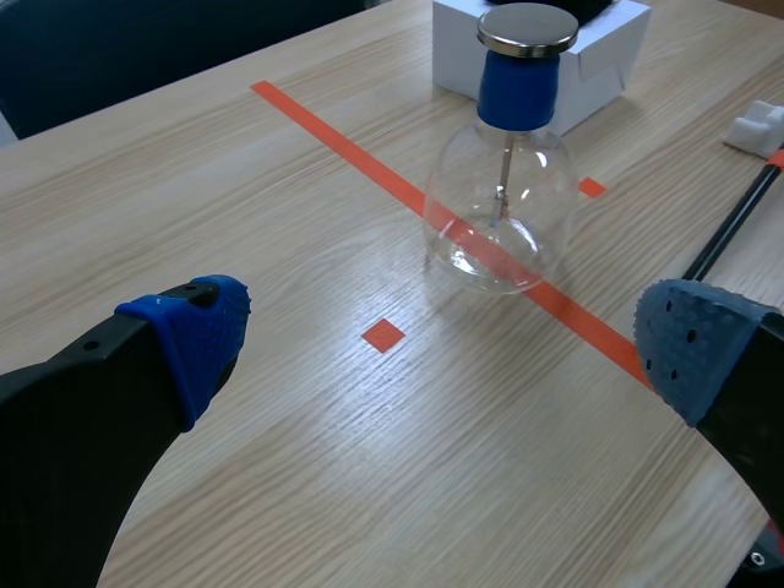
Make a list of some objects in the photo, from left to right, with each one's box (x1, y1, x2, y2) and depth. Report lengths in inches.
black object: [0, 282, 221, 588], 2.7 in
black chair: [0, 0, 364, 138], 18.1 in
clear glass jar: [423, 119, 578, 293], 10.3 in
white cardboard box: [432, 0, 650, 135], 15.8 in
black object: [682, 163, 782, 281], 13.0 in
black object: [696, 312, 784, 528], 3.2 in
white plastic part: [724, 100, 784, 158], 15.4 in

